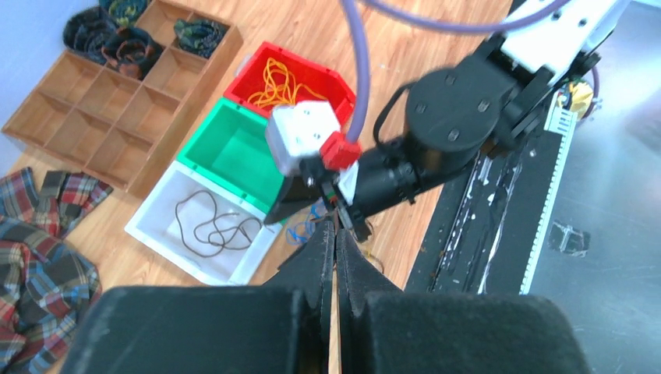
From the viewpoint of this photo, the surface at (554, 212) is 523 mm away.
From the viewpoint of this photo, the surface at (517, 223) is 520 mm away.
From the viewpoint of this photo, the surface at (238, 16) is 664 mm away.
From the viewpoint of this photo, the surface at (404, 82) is 605 mm away.
